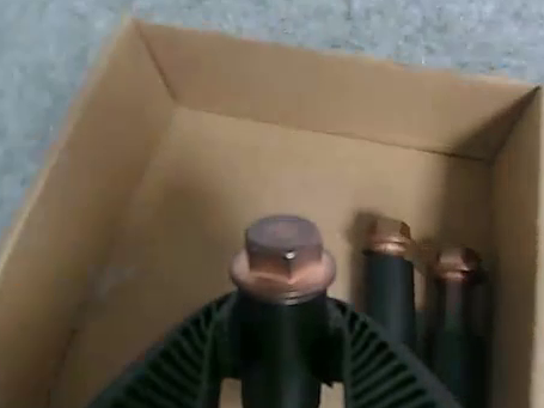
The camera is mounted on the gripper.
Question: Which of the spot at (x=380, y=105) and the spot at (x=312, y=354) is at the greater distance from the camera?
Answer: The spot at (x=380, y=105).

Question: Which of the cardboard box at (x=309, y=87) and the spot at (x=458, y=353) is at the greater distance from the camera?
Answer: The cardboard box at (x=309, y=87).

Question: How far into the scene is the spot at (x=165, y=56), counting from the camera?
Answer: About 21.5 cm.

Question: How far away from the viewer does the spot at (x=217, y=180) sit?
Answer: About 22.6 cm.

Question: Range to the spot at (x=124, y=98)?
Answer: About 21.0 cm.

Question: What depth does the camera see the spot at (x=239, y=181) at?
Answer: About 22.4 cm.

